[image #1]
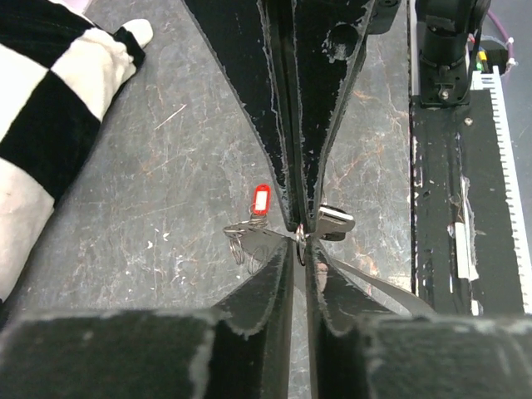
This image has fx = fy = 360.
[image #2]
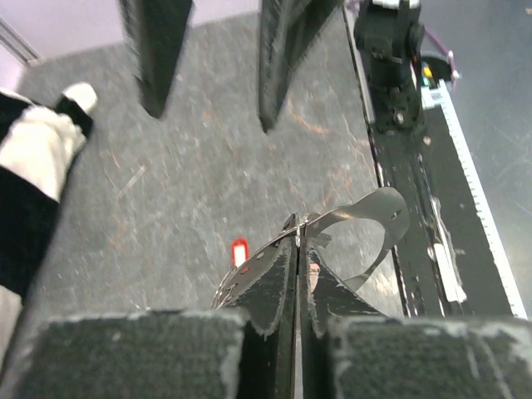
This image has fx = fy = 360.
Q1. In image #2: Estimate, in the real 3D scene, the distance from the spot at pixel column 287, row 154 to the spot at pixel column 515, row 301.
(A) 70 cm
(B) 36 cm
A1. (B) 36 cm

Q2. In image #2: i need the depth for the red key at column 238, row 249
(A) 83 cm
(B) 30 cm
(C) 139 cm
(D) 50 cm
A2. (D) 50 cm

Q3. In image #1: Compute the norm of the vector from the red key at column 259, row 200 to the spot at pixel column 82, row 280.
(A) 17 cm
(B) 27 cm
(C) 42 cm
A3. (B) 27 cm

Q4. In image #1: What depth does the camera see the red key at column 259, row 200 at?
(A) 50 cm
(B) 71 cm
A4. (A) 50 cm

